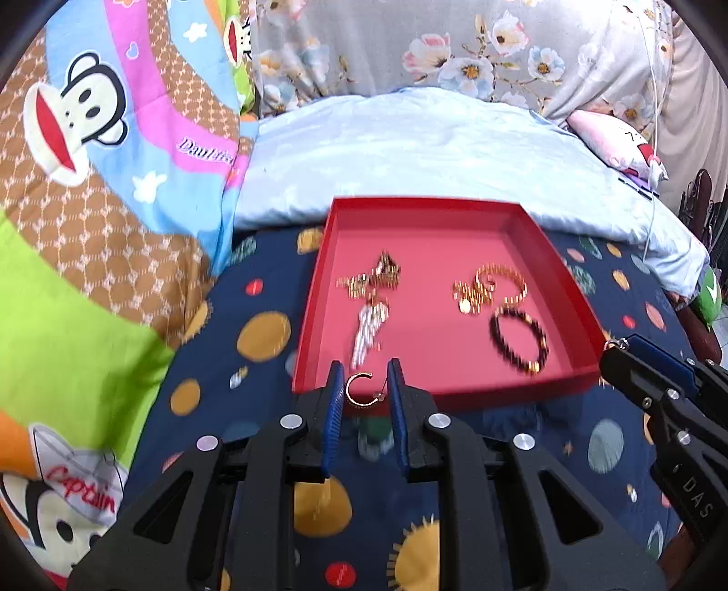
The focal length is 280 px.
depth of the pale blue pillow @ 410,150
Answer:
It's about 47.6 centimetres away.
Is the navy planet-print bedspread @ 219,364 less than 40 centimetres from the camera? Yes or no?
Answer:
yes
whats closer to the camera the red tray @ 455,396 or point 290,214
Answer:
Should be the red tray @ 455,396.
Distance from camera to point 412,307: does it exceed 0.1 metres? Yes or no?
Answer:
yes
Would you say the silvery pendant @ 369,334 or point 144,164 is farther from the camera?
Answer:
Point 144,164, I'd say.
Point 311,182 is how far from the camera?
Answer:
38.2 centimetres, roughly.
